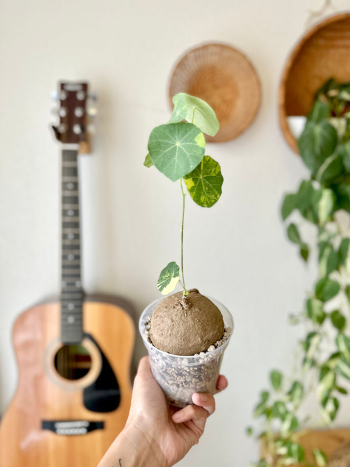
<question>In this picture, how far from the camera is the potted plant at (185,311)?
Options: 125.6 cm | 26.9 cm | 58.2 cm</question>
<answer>58.2 cm</answer>
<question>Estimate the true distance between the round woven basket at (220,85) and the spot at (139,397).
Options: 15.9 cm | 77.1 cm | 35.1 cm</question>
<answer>77.1 cm</answer>
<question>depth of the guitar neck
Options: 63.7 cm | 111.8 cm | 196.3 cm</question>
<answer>111.8 cm</answer>
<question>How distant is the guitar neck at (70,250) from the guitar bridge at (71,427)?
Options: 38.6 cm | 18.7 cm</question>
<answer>38.6 cm</answer>
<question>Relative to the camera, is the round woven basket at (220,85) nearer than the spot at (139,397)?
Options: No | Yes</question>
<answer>No</answer>
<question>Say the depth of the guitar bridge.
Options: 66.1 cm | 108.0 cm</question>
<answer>108.0 cm</answer>
